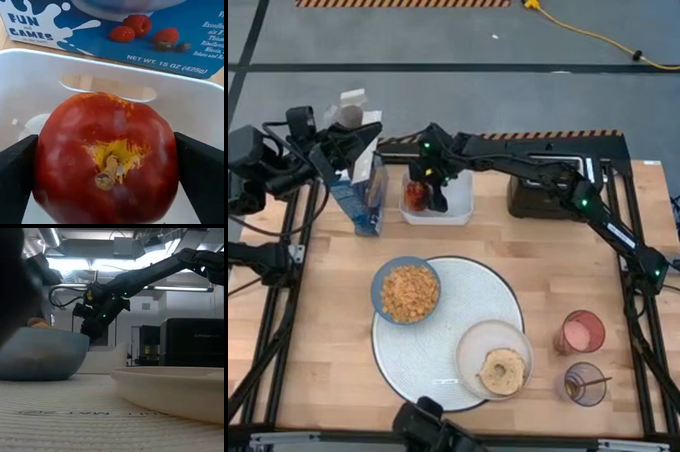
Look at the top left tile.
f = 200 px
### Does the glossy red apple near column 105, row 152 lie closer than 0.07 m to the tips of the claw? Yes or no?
Yes

